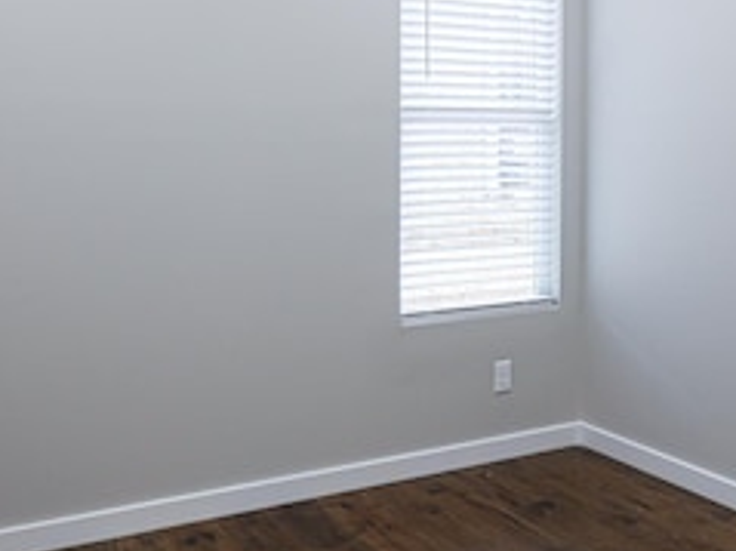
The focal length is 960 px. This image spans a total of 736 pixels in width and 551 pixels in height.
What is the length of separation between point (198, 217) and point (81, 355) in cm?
60

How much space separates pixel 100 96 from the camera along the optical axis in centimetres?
313

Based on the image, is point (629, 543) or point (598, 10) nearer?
point (629, 543)

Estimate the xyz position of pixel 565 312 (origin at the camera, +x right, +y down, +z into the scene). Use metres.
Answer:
(0.86, 0.15, 4.20)

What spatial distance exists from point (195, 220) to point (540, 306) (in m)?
1.59

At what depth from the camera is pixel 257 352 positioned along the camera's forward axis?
353 centimetres

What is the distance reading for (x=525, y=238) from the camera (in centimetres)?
410

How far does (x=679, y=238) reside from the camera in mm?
3703

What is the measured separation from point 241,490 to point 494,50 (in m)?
1.97

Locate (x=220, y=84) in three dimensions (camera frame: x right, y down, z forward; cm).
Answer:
(-51, -67, 332)

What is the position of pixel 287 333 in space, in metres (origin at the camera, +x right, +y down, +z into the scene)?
(-0.29, 0.20, 3.58)

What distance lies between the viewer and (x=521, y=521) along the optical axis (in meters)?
3.49

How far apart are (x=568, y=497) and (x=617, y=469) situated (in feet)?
1.29

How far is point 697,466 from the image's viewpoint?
3738 millimetres

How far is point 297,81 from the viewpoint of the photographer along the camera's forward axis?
3.45m

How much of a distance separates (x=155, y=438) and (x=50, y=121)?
44.6 inches

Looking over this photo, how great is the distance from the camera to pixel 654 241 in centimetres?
383

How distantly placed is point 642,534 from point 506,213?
136 cm

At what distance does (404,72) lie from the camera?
3.68 metres
